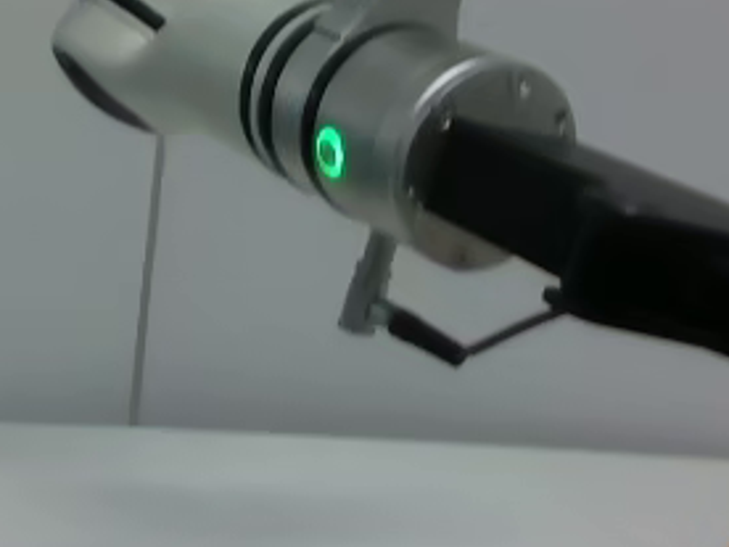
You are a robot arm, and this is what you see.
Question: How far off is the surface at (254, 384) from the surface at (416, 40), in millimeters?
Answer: Straight line: 434 millimeters.

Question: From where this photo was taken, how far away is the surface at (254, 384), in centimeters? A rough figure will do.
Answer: Looks like 88 centimeters.

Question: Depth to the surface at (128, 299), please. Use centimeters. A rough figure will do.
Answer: It's roughly 85 centimeters from the lens.

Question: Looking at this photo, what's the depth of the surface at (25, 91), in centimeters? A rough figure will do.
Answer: About 81 centimeters.

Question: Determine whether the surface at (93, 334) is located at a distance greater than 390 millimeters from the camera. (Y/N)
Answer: Y

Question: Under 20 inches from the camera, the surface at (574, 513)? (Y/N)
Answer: N

